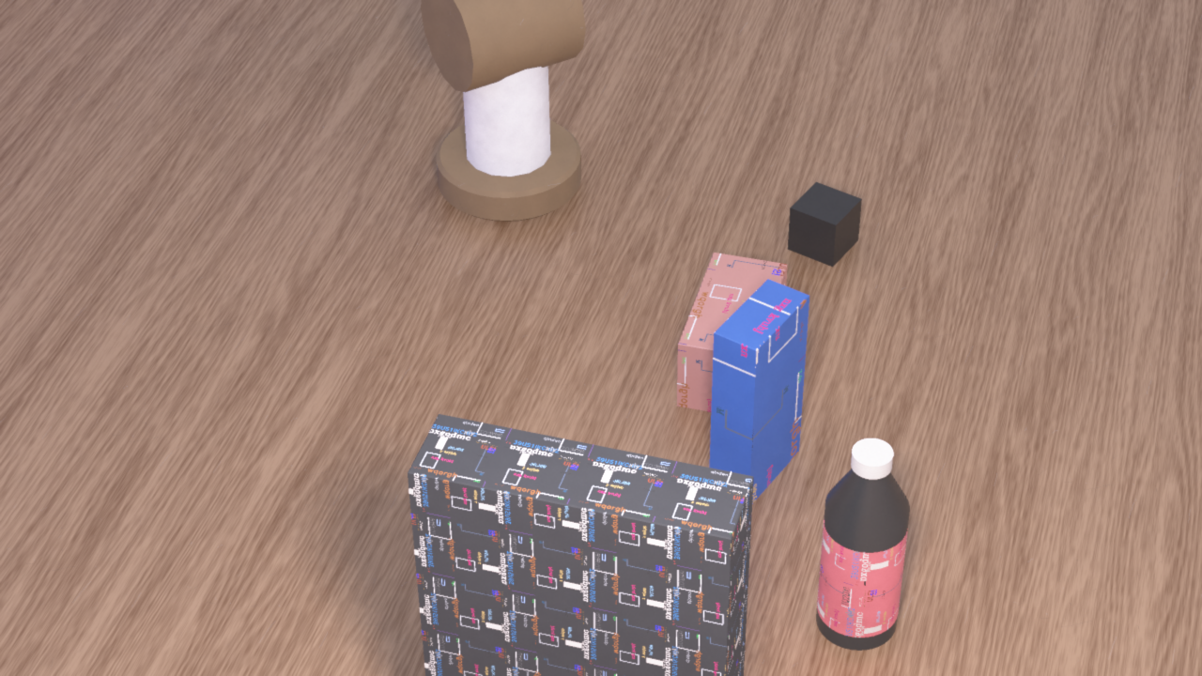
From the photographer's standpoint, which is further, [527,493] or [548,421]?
[548,421]

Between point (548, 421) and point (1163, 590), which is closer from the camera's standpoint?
point (1163, 590)

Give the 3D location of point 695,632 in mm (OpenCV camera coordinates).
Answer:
(61, 189, 1407)

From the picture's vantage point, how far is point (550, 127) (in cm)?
216.9

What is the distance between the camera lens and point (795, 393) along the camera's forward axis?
1.80m

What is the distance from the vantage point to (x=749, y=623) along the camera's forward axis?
5.606ft

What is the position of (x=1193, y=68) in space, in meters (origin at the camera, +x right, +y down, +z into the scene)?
(0.623, -0.284, 2.304)

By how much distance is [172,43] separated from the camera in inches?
92.80

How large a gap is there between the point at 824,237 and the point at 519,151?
30.3 centimetres

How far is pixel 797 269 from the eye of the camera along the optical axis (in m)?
2.05

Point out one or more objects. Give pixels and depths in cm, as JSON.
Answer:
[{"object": "box", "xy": [759, 384], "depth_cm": 172.6}]

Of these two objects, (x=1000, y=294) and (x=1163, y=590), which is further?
(x=1000, y=294)

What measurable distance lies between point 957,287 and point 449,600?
2.447 ft

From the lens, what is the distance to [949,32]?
2.36 meters

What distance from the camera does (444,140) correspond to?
2.15m

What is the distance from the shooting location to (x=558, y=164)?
6.956 ft

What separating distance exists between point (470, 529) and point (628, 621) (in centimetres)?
11.9

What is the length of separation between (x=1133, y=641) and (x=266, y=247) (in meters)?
0.89
